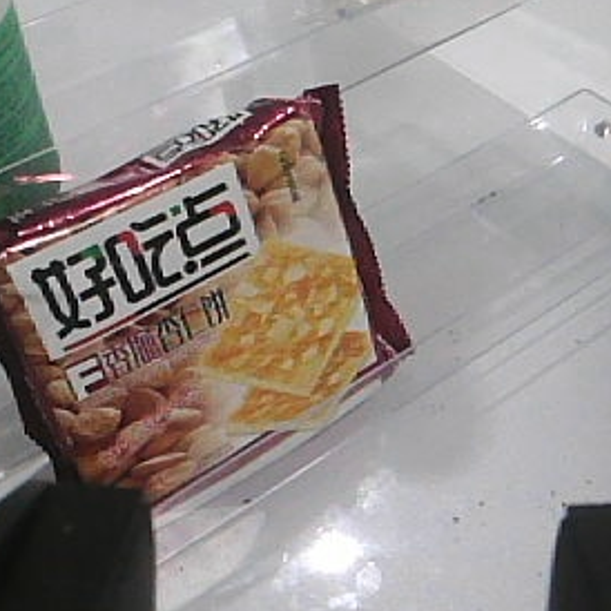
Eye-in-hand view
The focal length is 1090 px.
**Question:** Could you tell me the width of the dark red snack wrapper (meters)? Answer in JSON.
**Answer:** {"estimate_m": 0.135}

